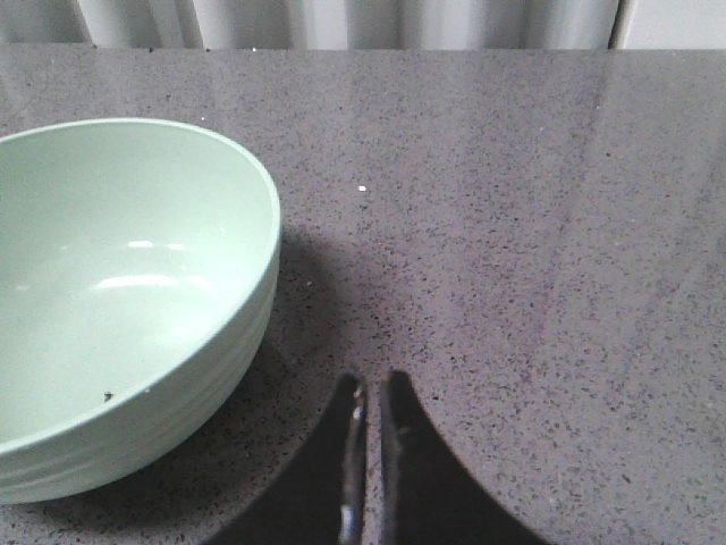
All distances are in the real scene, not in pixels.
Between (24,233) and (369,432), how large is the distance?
0.940 feet

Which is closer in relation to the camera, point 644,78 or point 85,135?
point 85,135

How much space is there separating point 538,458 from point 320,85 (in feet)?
1.307

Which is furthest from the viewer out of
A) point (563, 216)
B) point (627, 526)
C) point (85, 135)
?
point (563, 216)

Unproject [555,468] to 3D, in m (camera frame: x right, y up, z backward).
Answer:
(0.083, -0.092, -0.248)

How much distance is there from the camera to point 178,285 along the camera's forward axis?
322 mm

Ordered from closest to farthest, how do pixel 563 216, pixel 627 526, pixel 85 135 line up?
pixel 627 526 < pixel 85 135 < pixel 563 216

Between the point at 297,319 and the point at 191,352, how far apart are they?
0.449 feet

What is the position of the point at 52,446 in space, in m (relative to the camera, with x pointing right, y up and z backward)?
(-0.093, -0.055, -0.166)

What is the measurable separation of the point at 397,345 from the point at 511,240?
0.113 metres

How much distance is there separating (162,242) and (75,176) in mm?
57

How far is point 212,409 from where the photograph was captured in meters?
0.225

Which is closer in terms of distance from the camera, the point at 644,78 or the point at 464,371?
the point at 464,371

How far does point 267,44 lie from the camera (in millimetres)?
622

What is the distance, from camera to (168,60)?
23.03 inches

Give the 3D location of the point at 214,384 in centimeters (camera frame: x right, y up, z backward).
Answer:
(-5.6, -4.6, -20.6)

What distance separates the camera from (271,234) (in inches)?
8.81

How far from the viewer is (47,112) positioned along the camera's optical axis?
0.508 meters

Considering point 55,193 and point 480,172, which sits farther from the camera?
point 480,172

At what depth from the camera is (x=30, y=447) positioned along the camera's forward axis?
0.162 m

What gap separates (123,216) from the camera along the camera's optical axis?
0.320m

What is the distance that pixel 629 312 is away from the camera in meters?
0.312

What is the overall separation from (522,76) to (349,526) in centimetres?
52.6
